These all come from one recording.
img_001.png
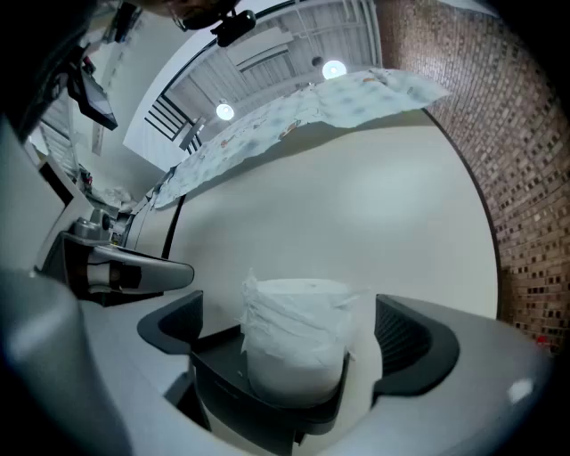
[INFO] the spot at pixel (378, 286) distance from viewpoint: 13.2 cm
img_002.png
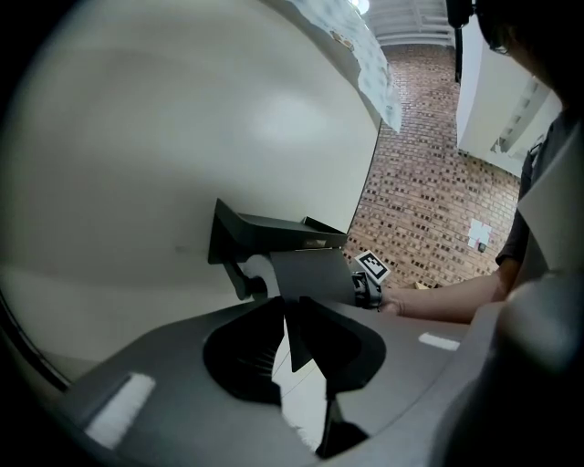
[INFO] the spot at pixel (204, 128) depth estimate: 12.2 cm
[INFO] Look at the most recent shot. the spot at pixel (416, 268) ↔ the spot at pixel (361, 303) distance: 207.5 cm
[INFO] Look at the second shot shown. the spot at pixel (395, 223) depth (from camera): 177.3 cm
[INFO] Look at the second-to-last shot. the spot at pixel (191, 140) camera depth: 246.8 cm
